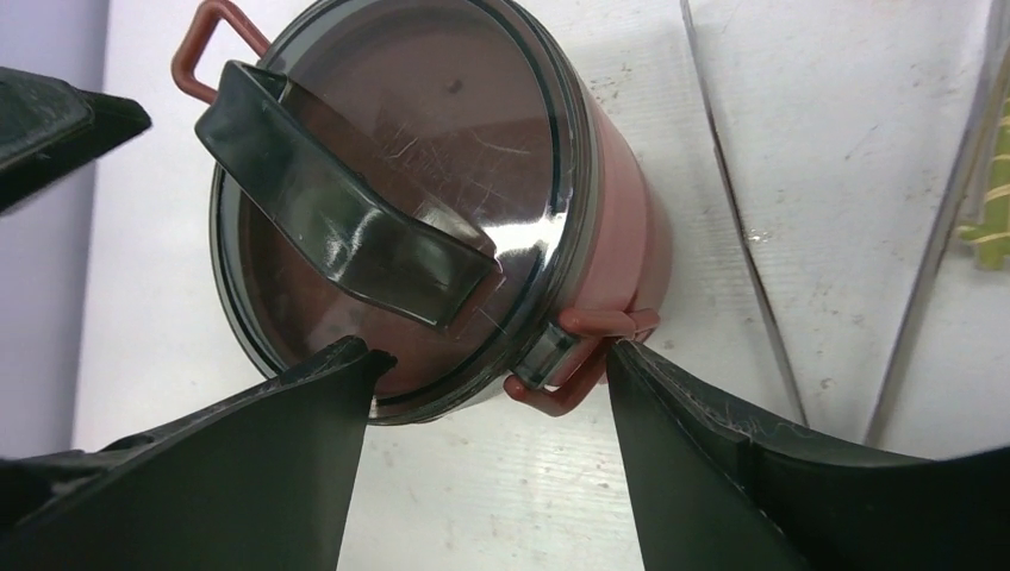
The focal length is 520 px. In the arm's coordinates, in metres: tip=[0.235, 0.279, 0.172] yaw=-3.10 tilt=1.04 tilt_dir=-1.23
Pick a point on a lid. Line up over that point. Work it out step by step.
Lid: pixel (401, 237)
Going straight down, the gripper lands at: (490, 348)
Gap right in the image ≈ -0.004 m
Gap up in the image ≈ 0.026 m
Image right, in the arm's axes = (cos(yaw), sin(yaw)) = (cos(-3.10), sin(-3.10)) = (-0.999, -0.042)
Image up, in the arm's axes = (-sin(yaw), cos(yaw)) = (0.042, -0.999)
Move = gap right * image right + gap up * image up = -0.004 * (-0.999, -0.042) + 0.026 * (0.042, -0.999) = (0.005, -0.026) m
New position = tip + move = (0.235, 0.279) + (0.005, -0.026) = (0.240, 0.253) m
Length of the move = sqrt(0.005^2 + (-0.026)^2) = 0.026 m
Lined up before the move (within 0.02 m)? 0.026 >= 0.02, so no
